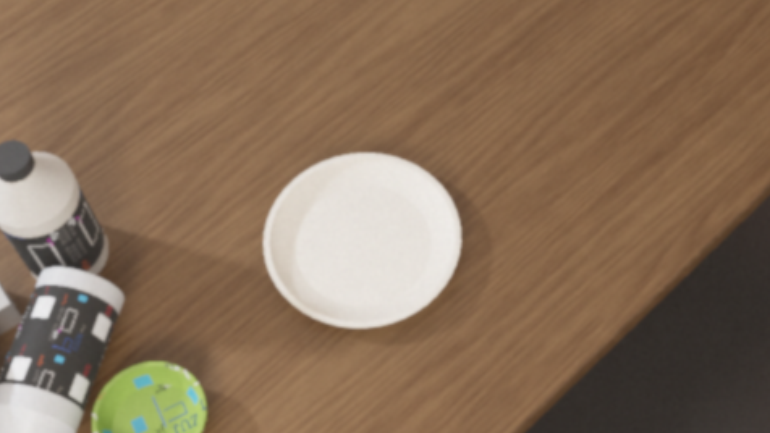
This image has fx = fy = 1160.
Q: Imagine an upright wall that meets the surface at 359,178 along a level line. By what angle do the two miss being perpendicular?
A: 22°
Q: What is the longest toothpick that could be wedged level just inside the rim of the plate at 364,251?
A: 6.2 inches
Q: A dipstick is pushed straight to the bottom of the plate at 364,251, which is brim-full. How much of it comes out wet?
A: 0.5 inches
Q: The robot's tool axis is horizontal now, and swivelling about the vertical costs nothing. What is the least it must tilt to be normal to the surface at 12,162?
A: 89°
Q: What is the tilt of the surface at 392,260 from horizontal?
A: 0°
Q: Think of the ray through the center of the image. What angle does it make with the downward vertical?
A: 29°
